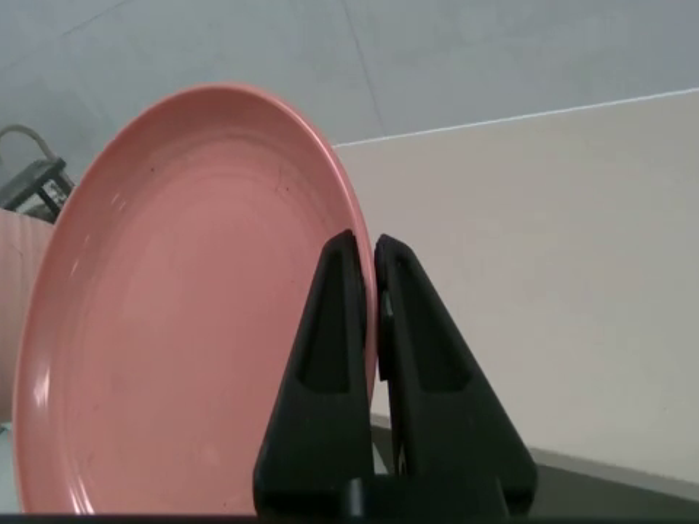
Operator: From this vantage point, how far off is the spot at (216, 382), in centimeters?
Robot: Estimated at 15.2 centimeters.
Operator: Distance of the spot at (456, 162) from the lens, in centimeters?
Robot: It's about 68.2 centimeters away.
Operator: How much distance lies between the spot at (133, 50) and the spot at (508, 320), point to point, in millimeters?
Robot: The distance is about 1010 millimeters.
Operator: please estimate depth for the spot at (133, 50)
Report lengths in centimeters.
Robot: It's 101.7 centimeters away.
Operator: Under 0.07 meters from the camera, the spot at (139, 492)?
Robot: No.
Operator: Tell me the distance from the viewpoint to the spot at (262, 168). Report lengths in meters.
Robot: It's roughly 0.151 meters from the lens.
